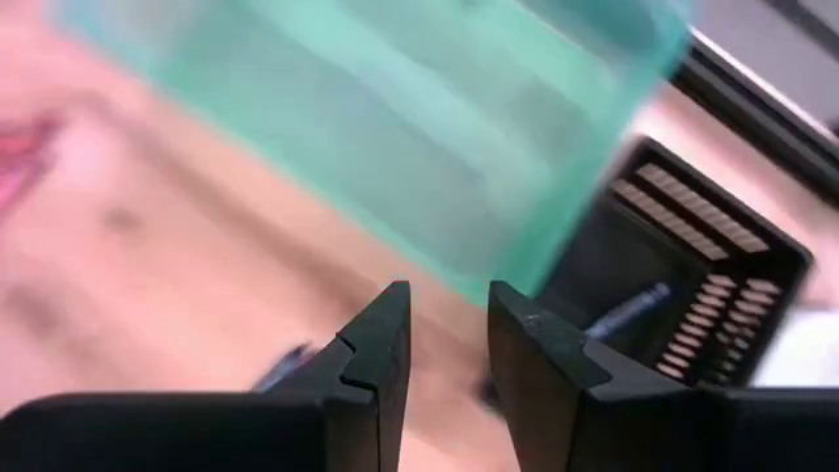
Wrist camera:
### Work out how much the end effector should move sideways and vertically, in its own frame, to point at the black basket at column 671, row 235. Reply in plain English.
The gripper should go 146mm to the right and 38mm down.

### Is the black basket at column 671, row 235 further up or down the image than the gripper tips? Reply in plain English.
The black basket at column 671, row 235 is further up in the image.

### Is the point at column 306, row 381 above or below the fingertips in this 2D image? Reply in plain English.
The point at column 306, row 381 appears below the fingertips in the 2D image.

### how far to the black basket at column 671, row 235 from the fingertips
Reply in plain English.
My estimate: 211mm.

